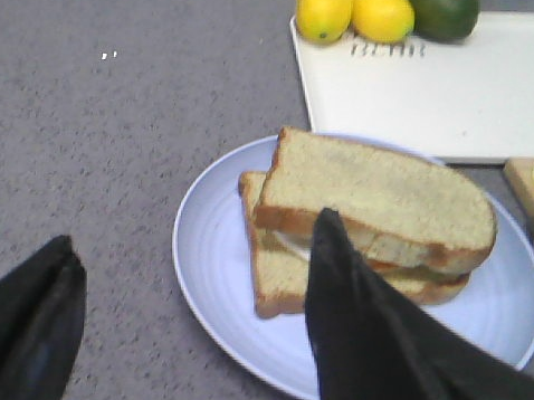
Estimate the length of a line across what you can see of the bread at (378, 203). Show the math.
True size ≈ 14.0 cm
Endpoints: (267, 175), (495, 234)
Size in the image = √((495 - 267)² + (234 - 175)²) = 236 px
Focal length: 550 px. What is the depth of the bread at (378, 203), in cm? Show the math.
Distance from the camera = focal length · true size / size in the image = 550 · 14.0 / 236 = 32.6 cm
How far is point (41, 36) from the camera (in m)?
0.610
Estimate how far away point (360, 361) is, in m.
0.092
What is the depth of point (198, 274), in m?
0.349
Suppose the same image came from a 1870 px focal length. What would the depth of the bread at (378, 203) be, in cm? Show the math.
Distance from the camera = focal length · true size / size in the image = 1870 · 14.0 / 236 = 110.9 cm
